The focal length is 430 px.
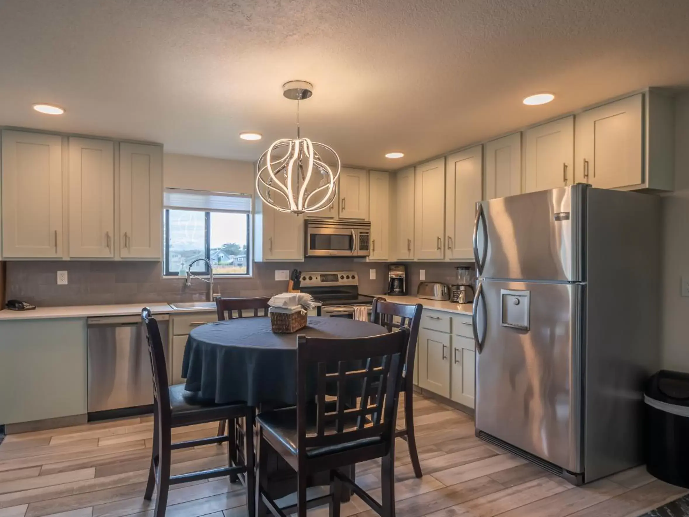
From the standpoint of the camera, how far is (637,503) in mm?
2354

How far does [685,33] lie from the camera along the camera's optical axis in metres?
2.10

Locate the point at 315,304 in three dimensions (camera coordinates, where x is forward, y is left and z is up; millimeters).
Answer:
(2592, 178, -278)

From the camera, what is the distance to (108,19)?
5.93 feet

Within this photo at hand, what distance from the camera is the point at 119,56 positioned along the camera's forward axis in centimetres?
213

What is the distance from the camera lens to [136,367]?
331 cm

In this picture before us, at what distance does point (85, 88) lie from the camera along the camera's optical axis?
2493 millimetres

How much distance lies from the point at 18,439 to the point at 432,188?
402 cm

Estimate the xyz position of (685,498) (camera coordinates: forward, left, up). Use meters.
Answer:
(2.41, -1.81, -1.28)

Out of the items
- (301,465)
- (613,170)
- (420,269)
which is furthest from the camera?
(420,269)

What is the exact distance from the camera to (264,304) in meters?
3.05

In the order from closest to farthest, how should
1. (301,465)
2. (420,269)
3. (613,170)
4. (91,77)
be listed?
(301,465), (91,77), (613,170), (420,269)

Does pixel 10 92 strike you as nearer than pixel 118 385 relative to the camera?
Yes

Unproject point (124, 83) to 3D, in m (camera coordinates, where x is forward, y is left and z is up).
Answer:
(2.44, 1.27, 1.01)

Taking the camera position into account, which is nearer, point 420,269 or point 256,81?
point 256,81

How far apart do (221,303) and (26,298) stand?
1.87 metres

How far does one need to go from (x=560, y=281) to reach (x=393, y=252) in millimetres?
2447

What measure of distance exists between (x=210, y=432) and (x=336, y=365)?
1592 mm

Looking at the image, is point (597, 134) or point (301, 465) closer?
point (301, 465)

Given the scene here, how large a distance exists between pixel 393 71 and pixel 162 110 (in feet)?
5.17

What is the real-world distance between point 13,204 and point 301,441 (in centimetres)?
309

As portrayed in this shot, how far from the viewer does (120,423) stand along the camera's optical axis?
3.20 metres

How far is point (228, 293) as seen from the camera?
4.24 meters
